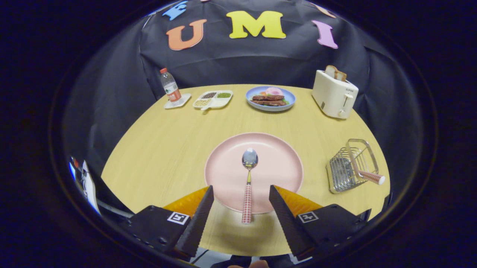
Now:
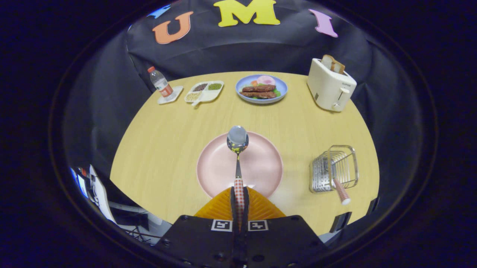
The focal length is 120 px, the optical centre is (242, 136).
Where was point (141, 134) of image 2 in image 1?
[143, 135]
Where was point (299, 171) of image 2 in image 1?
[316, 173]
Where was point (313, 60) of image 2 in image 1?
[318, 71]
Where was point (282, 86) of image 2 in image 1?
[290, 96]
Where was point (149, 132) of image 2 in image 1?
[151, 133]
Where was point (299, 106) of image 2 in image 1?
[307, 114]
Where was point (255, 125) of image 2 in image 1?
[267, 130]
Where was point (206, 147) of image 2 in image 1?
[217, 147]
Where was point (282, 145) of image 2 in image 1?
[296, 149]
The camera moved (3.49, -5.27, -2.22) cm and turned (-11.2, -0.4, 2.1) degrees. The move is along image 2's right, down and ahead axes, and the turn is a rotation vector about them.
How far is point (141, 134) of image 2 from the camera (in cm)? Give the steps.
Match in image 1: (143, 135)
Lens distortion: too large to triangulate
Depth: about 39.0 cm
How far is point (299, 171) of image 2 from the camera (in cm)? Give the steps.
Match in image 1: (316, 173)
Lens distortion: too large to triangulate
Depth: about 26.2 cm
